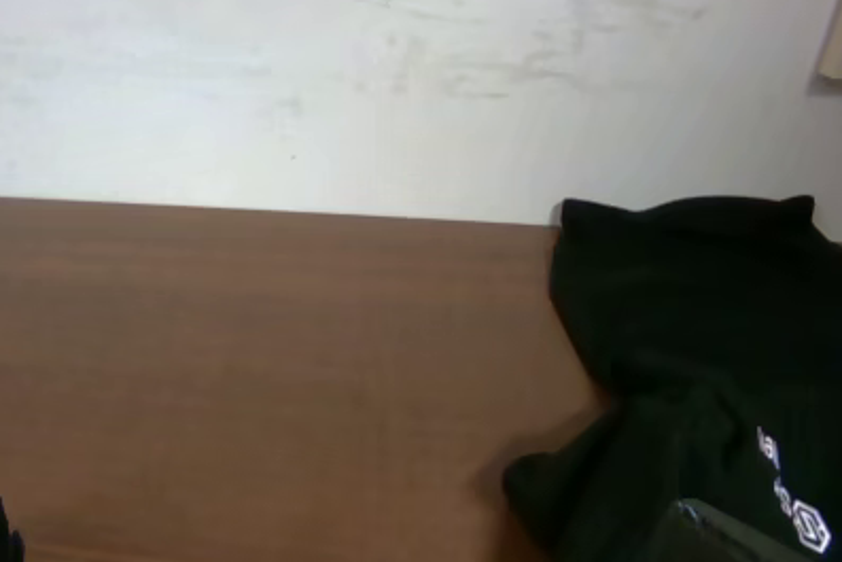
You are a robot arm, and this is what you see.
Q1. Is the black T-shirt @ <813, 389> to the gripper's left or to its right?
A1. right

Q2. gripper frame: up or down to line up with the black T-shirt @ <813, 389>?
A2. down

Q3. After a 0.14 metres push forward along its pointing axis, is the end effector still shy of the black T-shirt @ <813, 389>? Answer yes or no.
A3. yes

